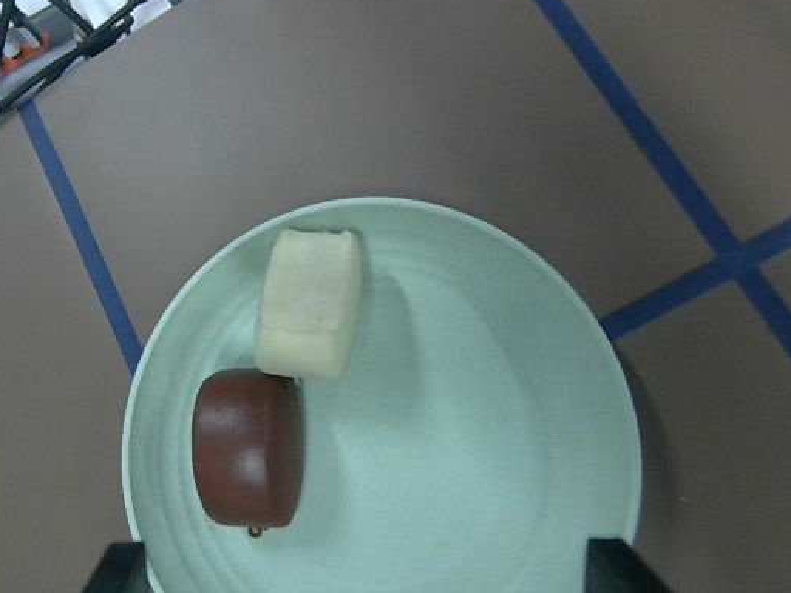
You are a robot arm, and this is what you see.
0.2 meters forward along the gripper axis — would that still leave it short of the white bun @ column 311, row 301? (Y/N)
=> N.
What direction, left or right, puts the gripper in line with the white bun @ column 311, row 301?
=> Left.
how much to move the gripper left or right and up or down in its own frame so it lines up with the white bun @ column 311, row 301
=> Left by 0.01 meters, up by 0.05 meters.
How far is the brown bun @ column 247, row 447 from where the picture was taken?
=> 0.27 meters.
